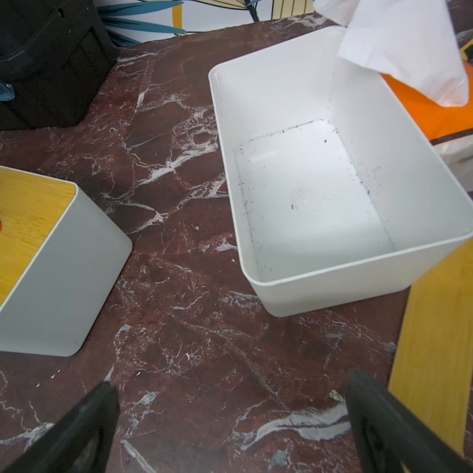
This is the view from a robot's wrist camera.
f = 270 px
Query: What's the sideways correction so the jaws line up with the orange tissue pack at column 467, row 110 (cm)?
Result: Just about 16.4 centimetres right.
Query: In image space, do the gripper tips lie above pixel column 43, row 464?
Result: Yes.
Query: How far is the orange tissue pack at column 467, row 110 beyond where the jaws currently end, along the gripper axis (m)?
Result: Looks like 0.141 metres.
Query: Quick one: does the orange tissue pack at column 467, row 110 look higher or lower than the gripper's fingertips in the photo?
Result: The orange tissue pack at column 467, row 110 is higher in the photo.
